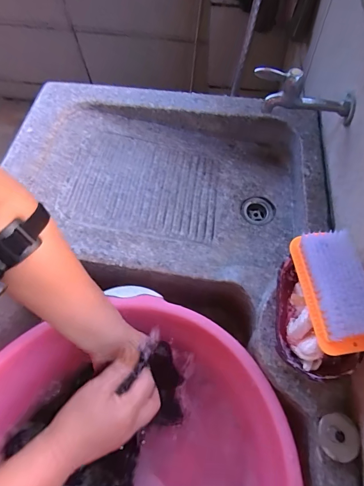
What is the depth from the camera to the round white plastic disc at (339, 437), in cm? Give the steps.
Edge pixels: (339, 412), (339, 462)
Real size across the view ≈ 5.7 cm
Apparent size = 462 − 412 = 50 px
Focal length ≈ 330 px
Distance from the camera = focal length × real size / apparent size = 330 × 5.7 / 50 = 37.6 cm
